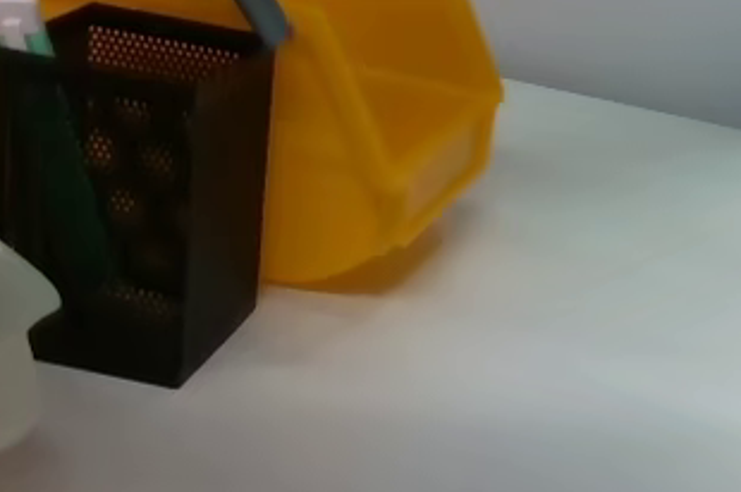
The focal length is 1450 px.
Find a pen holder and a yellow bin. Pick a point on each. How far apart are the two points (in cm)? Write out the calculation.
Pen holder: pixel (125, 142), depth ~ 46.7 cm
Yellow bin: pixel (390, 89), depth ~ 65.8 cm
Offset in the image plane ~ 6.7 cm
Depth offset = 65.8 - 46.7 = 19.1 cm
Straight-line distance = sqrt(offset in the image plane**2 + depth offset**2) = sqrt(6.7**2 + 19.1**2) = 20.2 cm
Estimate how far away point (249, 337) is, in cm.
53.5
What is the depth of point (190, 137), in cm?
46.2
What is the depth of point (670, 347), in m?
0.58
